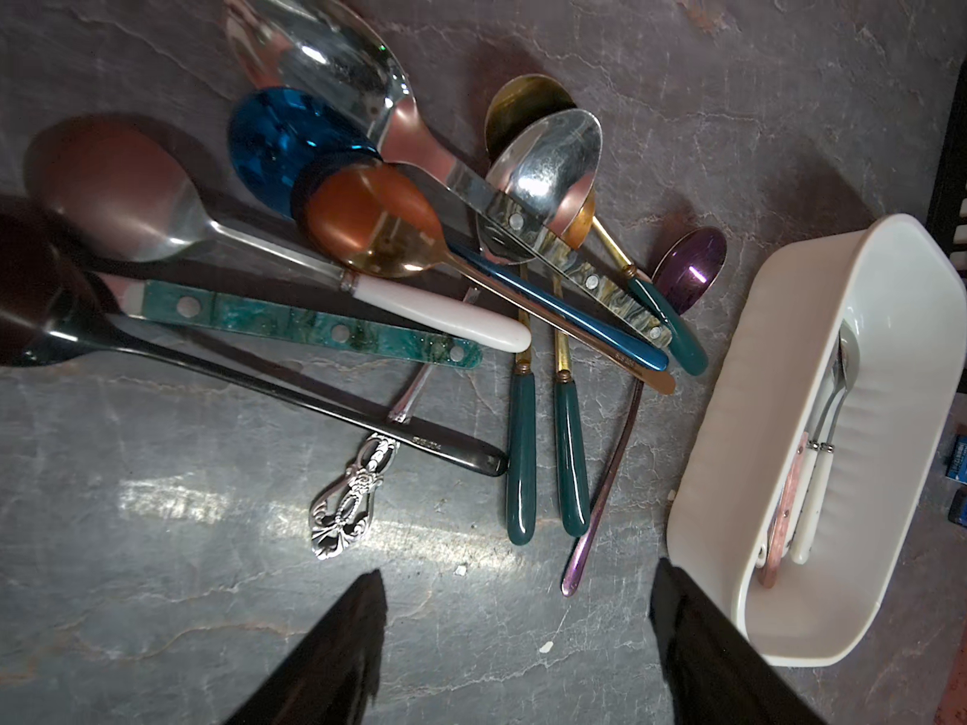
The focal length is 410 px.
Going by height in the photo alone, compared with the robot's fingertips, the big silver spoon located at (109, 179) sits higher.
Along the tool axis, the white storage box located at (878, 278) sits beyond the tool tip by 22.4 cm.
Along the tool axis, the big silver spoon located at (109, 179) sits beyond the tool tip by 6.8 cm.
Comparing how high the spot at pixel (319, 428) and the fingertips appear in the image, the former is higher.
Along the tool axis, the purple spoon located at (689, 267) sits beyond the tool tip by 15.1 cm.
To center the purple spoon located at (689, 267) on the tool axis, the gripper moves 8.9 cm right and 3.1 cm up.
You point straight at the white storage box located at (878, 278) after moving 25.8 cm right and 0.5 cm up.
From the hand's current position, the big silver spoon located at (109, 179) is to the left.
